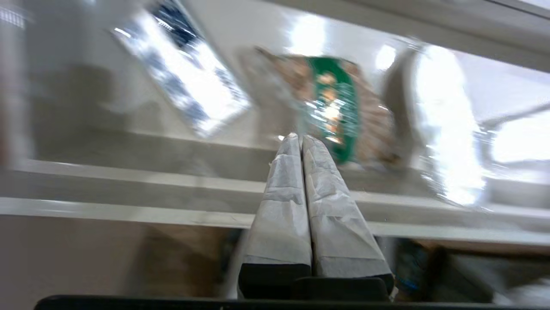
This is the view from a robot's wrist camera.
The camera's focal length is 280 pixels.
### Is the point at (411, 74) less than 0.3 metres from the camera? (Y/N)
N.

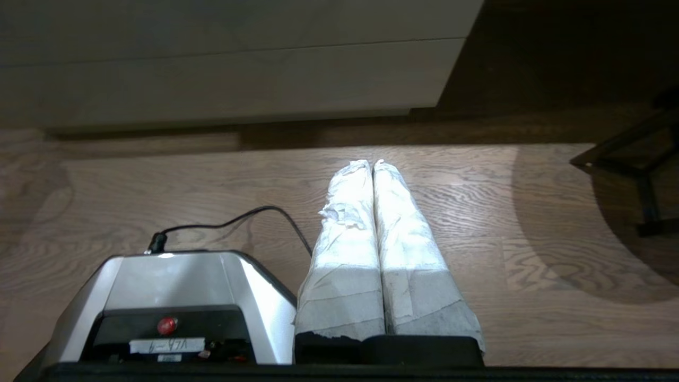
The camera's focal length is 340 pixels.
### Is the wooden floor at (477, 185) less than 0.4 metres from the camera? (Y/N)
N.

